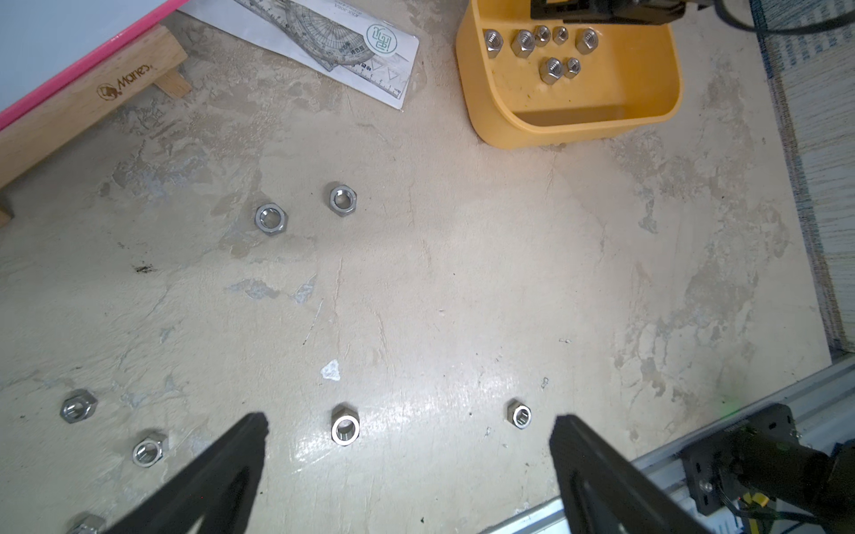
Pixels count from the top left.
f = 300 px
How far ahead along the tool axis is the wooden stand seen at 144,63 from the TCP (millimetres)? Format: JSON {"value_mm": 169}
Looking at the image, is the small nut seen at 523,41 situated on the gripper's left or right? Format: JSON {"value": "right"}
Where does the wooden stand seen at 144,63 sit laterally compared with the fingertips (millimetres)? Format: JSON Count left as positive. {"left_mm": 179}
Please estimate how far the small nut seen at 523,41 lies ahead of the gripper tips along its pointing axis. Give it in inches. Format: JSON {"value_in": 13.6}
